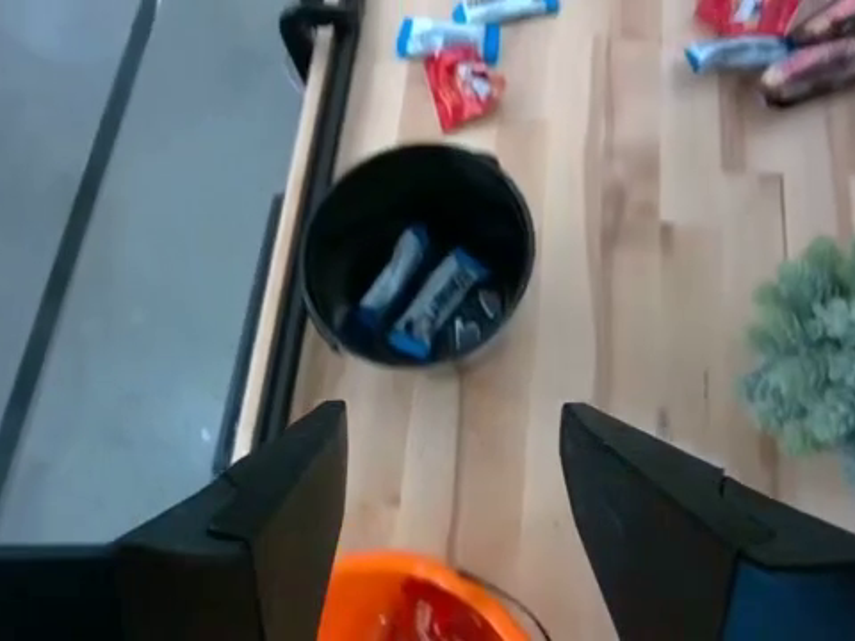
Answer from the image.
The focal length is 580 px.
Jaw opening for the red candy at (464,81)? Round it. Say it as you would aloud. Five centimetres.
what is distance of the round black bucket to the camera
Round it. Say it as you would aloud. Forty centimetres.
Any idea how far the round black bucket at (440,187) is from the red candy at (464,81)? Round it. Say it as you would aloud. Fifteen centimetres.
